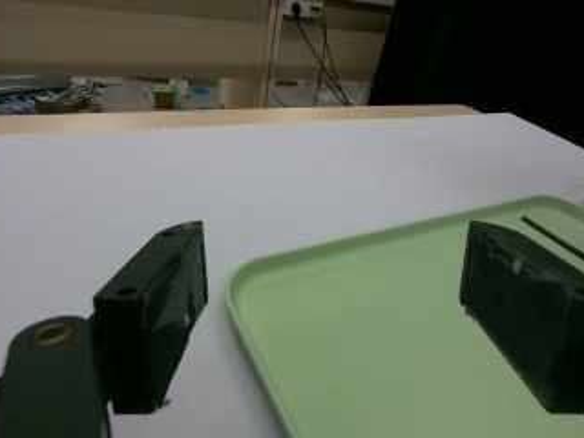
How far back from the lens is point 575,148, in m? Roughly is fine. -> Somewhere near 0.58 m.
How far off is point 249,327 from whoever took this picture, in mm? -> That's 233 mm.
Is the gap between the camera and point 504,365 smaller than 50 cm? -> Yes.
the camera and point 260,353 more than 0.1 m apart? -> Yes.
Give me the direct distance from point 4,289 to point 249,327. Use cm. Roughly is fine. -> 14 cm
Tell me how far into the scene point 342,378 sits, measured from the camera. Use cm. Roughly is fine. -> Close to 21 cm.
